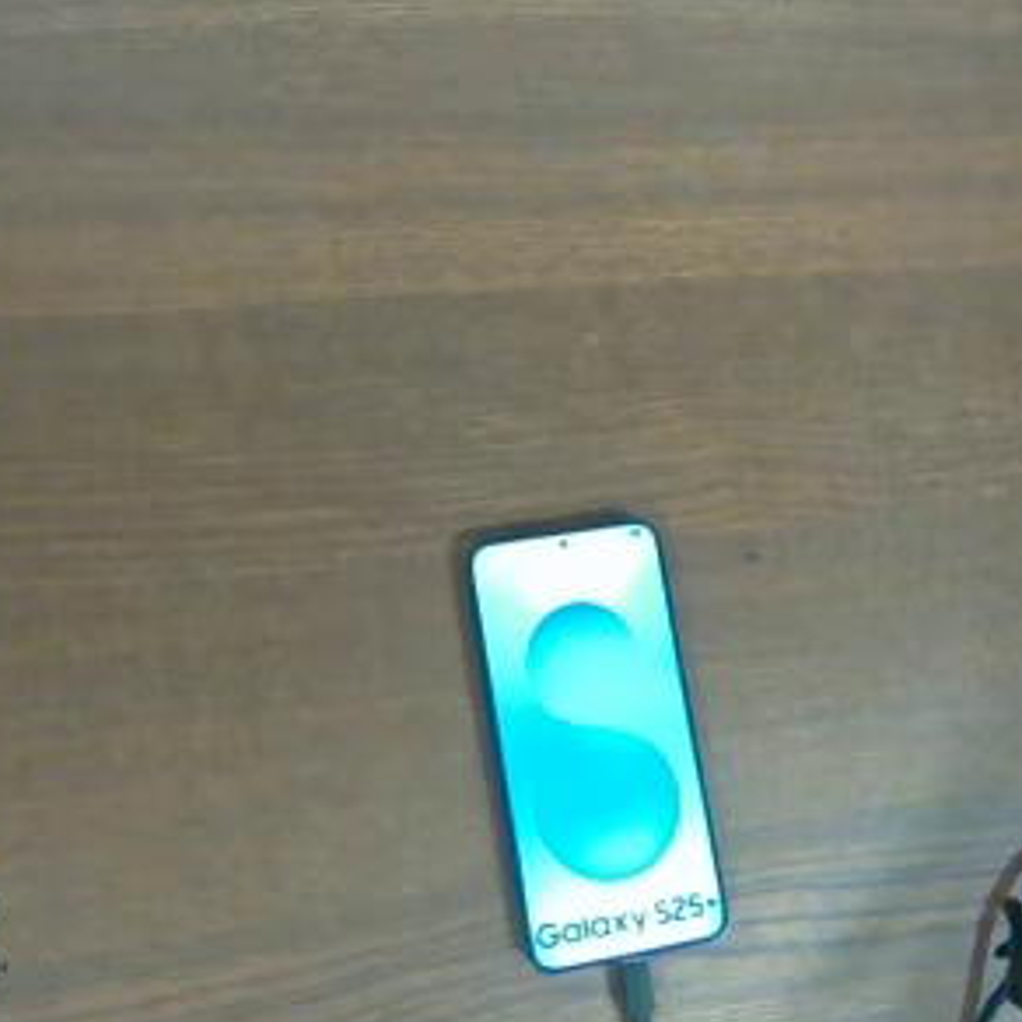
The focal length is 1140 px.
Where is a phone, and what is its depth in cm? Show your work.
Position in the image: (610, 831)
Edges: (560, 530), (633, 958)
Apparent span = √((633 − 560)² + (958 − 530)²) = 434 px
Actual span ≈ 15.9 cm
Depth = focal length × actual span / apparent span = 1140 × 15.9 / 434 = 41.8 cm
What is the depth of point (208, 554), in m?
0.423
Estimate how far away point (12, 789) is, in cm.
39.7
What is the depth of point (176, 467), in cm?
42.7
